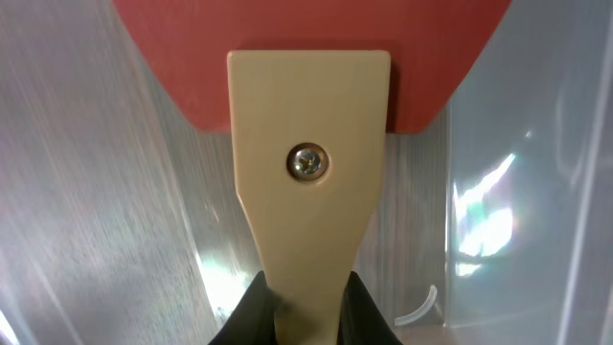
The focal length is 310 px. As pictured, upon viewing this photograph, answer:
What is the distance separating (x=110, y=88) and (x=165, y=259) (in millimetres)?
112

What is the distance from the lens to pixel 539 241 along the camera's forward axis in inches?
7.53

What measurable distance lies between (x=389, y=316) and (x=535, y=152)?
138 mm

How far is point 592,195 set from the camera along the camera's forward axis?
0.593 ft

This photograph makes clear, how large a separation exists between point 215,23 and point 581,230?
236 mm

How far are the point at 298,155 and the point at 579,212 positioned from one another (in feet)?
0.67

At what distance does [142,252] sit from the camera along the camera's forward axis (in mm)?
206

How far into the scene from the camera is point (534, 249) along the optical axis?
0.633ft

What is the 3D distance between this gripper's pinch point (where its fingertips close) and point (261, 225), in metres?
0.03

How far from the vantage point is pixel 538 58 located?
158 mm

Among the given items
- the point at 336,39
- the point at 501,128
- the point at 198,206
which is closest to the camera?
the point at 336,39

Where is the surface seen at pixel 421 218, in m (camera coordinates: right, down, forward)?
(0.072, 0.029, 0.189)

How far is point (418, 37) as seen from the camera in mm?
60

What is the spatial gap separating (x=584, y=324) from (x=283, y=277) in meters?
0.25

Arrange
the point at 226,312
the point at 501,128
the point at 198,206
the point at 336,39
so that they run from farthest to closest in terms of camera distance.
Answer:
the point at 226,312, the point at 198,206, the point at 501,128, the point at 336,39

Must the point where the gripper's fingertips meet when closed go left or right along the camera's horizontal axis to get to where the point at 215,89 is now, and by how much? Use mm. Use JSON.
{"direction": "left", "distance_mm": 18}

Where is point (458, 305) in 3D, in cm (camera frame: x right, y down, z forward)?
(10.5, 9.1, 20.9)

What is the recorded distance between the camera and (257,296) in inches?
2.94

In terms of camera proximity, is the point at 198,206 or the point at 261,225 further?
the point at 198,206

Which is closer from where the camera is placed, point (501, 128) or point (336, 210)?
point (336, 210)

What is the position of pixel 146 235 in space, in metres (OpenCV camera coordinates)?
(-0.103, 0.042, 0.201)

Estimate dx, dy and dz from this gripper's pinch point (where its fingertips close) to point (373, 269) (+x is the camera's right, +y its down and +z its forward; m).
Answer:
(0.045, 0.029, 0.107)

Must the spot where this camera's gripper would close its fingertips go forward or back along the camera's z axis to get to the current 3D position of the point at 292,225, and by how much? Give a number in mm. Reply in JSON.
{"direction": "back", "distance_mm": 22}

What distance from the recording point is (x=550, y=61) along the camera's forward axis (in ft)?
0.52

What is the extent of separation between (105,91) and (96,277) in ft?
0.43

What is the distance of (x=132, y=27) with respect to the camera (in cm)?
6.2

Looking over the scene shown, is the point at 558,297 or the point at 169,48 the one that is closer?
the point at 169,48
